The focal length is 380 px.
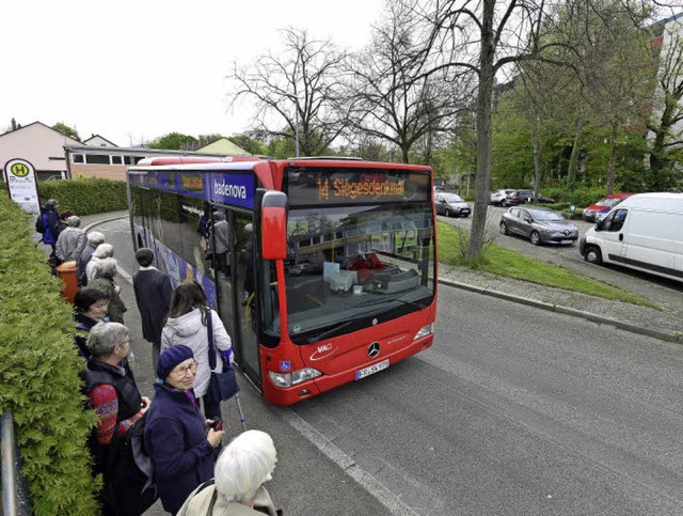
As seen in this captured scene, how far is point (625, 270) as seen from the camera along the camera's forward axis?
12.5m

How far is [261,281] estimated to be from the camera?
415 centimetres

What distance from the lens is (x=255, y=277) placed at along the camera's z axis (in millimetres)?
4188

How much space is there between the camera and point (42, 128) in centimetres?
5147

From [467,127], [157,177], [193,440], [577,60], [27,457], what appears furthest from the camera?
[467,127]

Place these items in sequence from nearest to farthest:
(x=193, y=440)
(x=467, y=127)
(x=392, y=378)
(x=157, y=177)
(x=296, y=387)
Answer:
(x=193, y=440) < (x=296, y=387) < (x=392, y=378) < (x=157, y=177) < (x=467, y=127)

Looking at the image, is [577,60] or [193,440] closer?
[193,440]

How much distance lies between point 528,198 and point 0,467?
41.0 m

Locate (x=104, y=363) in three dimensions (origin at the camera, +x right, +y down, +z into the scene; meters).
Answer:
(-1.71, 0.76, 2.76)

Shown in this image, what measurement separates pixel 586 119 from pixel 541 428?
2791cm

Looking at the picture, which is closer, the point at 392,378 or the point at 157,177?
the point at 392,378

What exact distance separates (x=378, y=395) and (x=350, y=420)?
644 millimetres

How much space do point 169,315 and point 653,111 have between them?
107 feet

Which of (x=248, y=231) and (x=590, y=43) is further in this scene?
(x=590, y=43)

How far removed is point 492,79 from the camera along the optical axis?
1130 cm

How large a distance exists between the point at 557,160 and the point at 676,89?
1842 centimetres

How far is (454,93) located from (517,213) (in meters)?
7.75

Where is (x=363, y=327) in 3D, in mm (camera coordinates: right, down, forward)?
(268, 849, 4695)

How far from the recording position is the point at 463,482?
12.1 feet

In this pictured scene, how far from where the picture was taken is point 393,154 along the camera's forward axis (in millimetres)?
33469

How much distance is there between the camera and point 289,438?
4.31 metres

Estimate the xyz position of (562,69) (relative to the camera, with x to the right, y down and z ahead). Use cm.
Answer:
(660, -560, 1143)

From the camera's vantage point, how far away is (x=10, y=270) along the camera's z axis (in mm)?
3930
